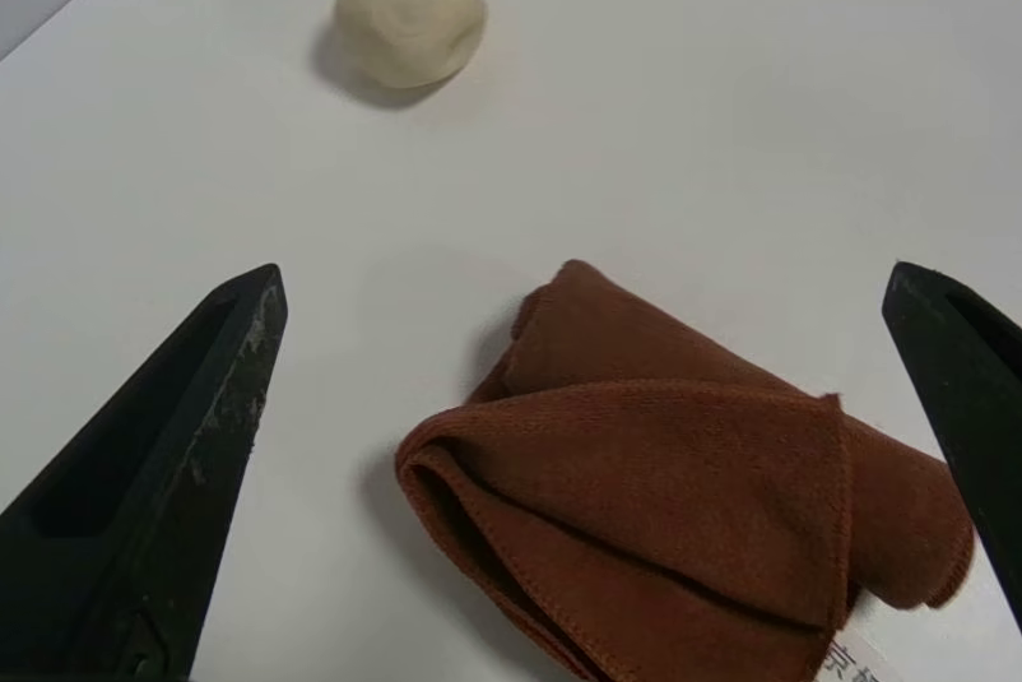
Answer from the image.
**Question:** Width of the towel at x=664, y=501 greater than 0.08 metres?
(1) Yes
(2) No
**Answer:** 1

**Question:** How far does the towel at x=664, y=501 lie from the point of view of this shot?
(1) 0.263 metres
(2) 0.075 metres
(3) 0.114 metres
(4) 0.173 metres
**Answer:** 1

